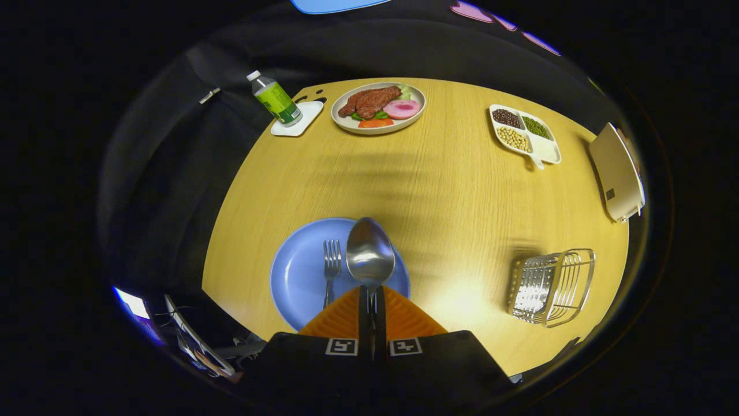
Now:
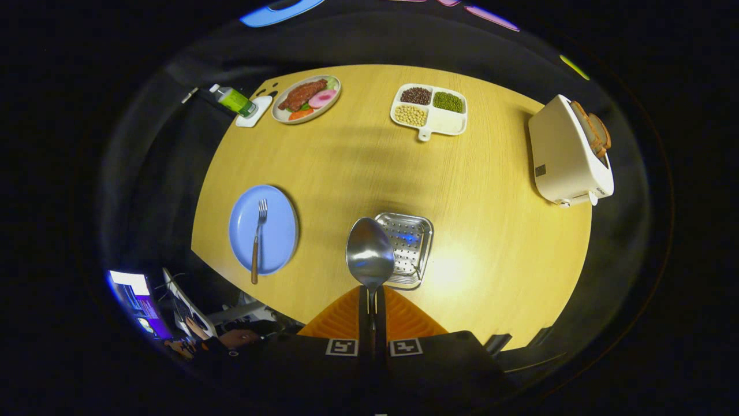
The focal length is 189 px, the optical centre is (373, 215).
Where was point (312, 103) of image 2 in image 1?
[389, 111]
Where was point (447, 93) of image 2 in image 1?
[530, 118]
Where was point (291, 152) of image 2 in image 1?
[374, 170]
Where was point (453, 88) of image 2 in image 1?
[530, 113]
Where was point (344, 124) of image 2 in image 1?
[442, 141]
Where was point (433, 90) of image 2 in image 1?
[518, 114]
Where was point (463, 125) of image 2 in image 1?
[557, 153]
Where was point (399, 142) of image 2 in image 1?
[512, 169]
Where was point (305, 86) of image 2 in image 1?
[374, 91]
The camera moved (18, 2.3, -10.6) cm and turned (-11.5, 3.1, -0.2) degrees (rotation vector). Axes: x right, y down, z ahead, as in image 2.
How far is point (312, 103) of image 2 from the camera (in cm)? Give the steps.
In image 1: (389, 111)
Lens distortion: too large to triangulate
Depth by eye ≈ 40.1 cm
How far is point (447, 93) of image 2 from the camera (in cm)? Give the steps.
In image 1: (530, 118)
Lens distortion: too large to triangulate
Depth by eye ≈ 33.1 cm
